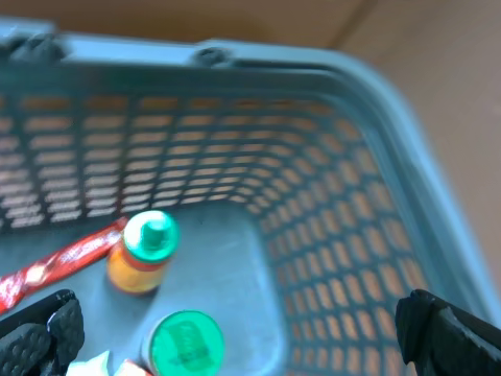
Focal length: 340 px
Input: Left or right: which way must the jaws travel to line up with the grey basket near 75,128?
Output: left
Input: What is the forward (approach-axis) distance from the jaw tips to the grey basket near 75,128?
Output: 17.2 centimeters
